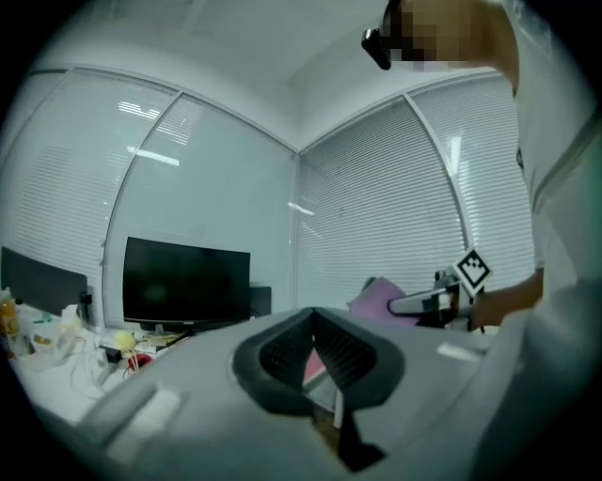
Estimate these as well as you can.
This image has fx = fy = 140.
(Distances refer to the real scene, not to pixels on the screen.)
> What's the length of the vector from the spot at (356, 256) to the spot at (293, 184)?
974 mm
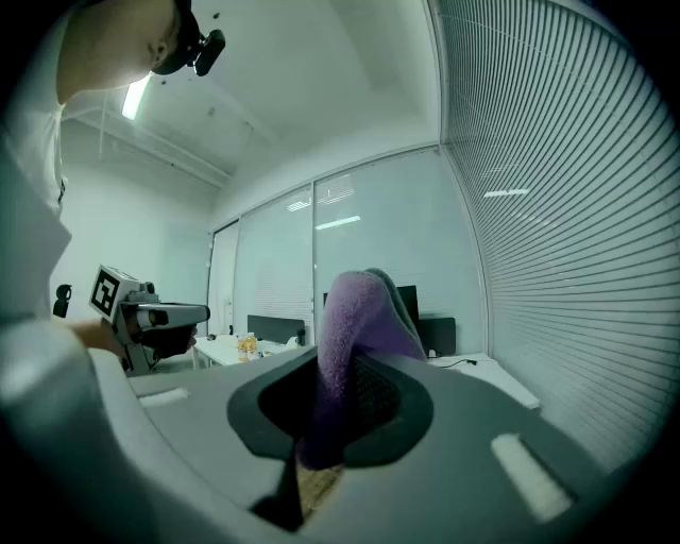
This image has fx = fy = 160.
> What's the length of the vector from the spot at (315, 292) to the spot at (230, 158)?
3014 mm
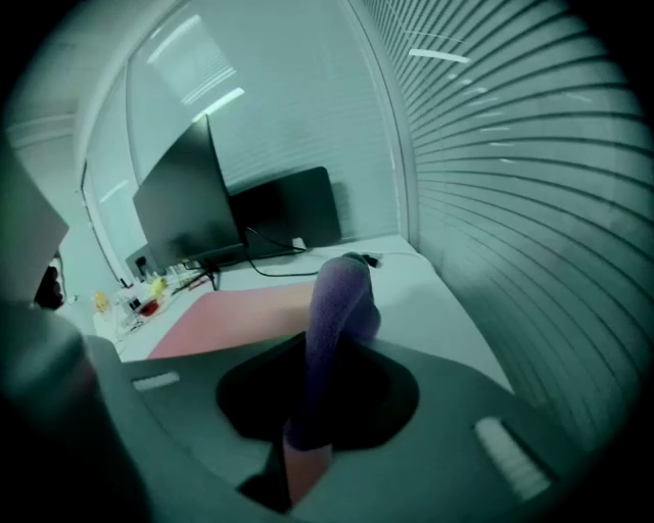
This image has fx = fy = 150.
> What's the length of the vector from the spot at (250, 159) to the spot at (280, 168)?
121 mm
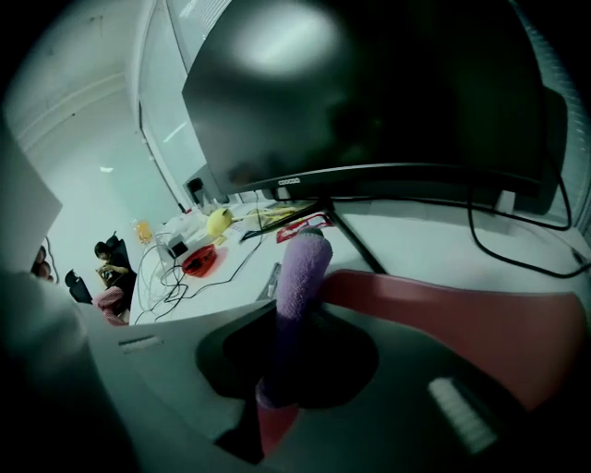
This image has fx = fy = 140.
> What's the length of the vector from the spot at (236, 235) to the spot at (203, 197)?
352 mm
